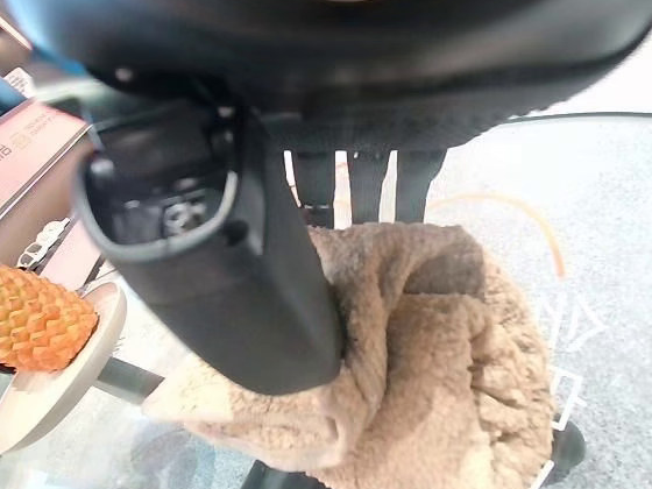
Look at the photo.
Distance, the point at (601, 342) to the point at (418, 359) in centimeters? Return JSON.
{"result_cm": 43.2}
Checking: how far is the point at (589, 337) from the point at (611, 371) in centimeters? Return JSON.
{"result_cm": 4.5}
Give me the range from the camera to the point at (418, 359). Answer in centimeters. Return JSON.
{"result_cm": 10.1}
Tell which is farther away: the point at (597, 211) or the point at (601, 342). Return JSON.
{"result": "point at (597, 211)"}
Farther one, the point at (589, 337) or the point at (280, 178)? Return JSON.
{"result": "point at (589, 337)"}
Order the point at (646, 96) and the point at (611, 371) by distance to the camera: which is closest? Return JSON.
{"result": "point at (611, 371)"}
